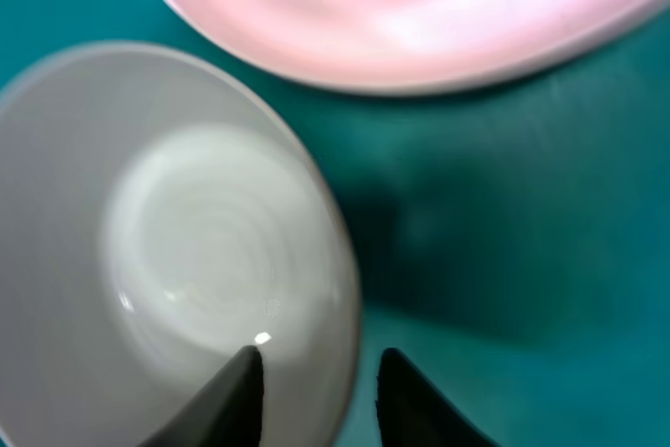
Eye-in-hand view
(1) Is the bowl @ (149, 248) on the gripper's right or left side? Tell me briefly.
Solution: Left, that's it.
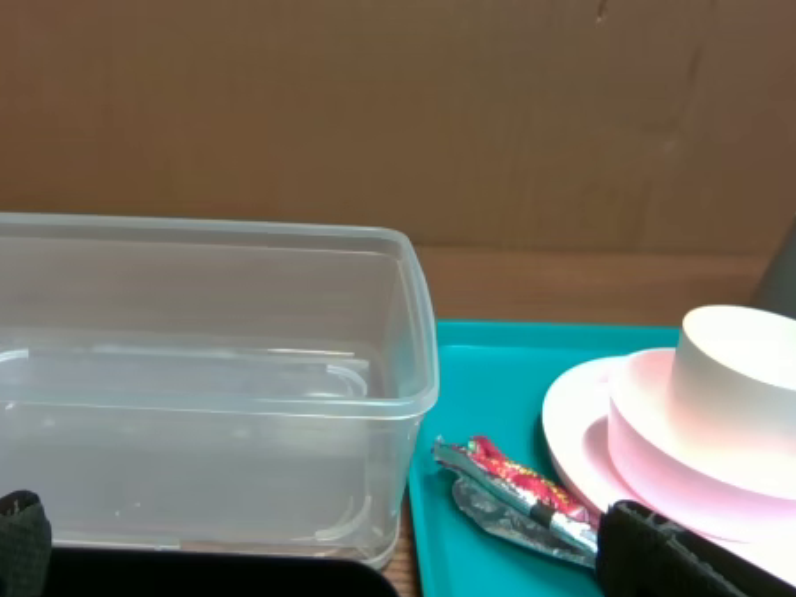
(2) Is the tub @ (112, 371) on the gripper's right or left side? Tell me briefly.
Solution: Left, that's it.
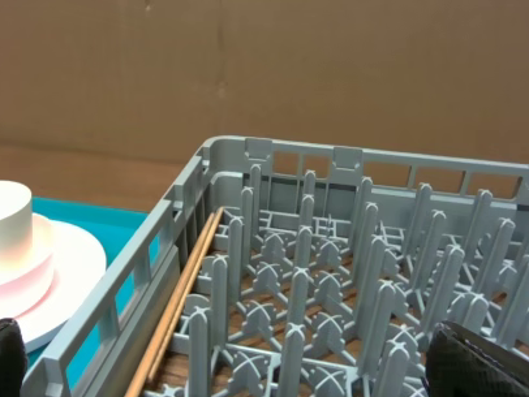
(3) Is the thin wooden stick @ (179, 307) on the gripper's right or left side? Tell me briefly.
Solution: Left, that's it.
